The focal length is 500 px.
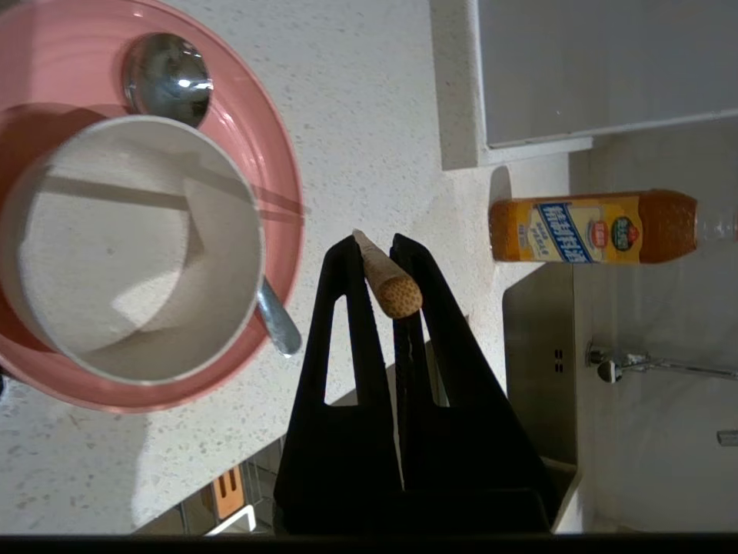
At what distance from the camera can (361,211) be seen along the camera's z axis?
40.8 cm

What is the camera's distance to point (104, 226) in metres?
0.235

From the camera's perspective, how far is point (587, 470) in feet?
3.623

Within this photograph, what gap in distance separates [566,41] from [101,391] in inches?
17.65

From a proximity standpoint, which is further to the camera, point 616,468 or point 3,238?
point 616,468

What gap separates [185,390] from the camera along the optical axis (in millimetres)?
254

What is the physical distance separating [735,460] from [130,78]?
3.976 feet

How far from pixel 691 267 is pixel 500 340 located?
547mm

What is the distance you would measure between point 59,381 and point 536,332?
99.5 cm

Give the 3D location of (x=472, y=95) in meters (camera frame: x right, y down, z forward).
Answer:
(0.096, -0.173, 0.487)

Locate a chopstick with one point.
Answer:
(390,286)

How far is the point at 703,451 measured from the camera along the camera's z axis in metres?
1.043

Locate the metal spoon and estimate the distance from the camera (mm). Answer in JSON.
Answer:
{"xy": [167, 78], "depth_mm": 242}

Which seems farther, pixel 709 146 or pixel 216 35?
pixel 709 146

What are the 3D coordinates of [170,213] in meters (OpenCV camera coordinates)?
(-0.108, -0.034, 0.263)

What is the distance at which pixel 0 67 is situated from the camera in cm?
18.8

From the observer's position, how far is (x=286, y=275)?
12.12 inches

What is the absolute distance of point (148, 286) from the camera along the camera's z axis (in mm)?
255

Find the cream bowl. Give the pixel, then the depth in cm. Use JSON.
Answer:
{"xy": [127, 245], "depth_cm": 24.5}

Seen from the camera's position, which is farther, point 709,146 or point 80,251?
point 709,146
